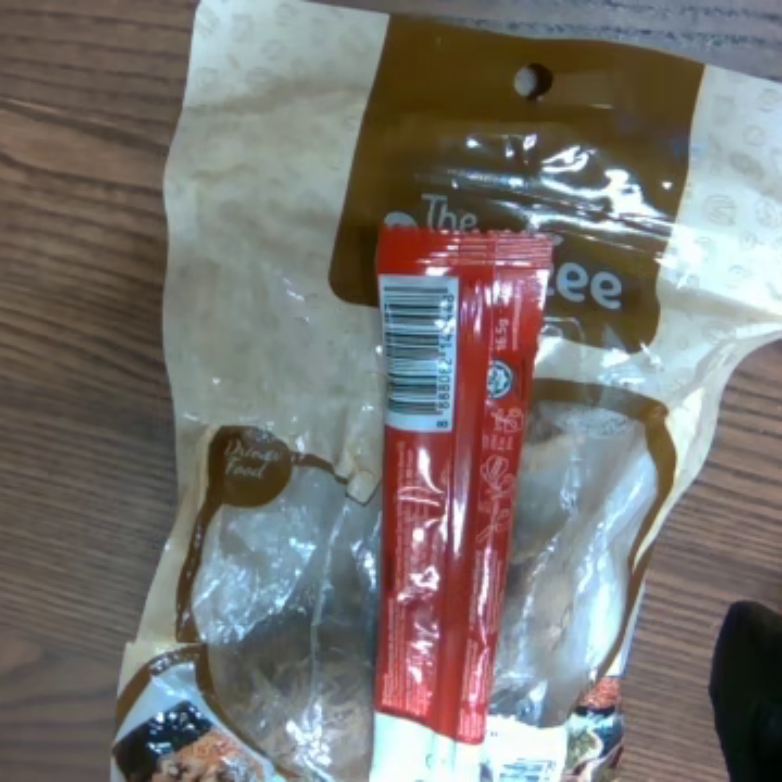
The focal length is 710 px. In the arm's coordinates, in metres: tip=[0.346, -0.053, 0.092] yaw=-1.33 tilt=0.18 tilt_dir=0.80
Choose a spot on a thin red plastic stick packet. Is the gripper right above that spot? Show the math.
Thin red plastic stick packet: at (463, 281)
Where the gripper would land: (354, 447)
Gap right in the picture: about 0.021 m
Gap up in the picture: about 0.040 m
Picture right, in the arm's axes = (cos(yaw), sin(yaw)) = (cos(-1.33), sin(-1.33)) = (0.238, -0.971)
Picture up, in the arm's axes = (-sin(yaw), cos(yaw)) = (0.971, 0.238)
Move = gap right * picture right + gap up * picture up = 0.021 * (0.238, -0.971) + 0.040 * (0.971, 0.238) = (0.044, -0.011) m
New position = tip + move = (0.346, -0.053) + (0.044, -0.011) = (0.390, -0.064) m
Distance to move = sqrt(0.044^2 + (-0.011)^2) = 0.045 m
Lined up (within 0.02 m)? 0.045 >= 0.02, so no
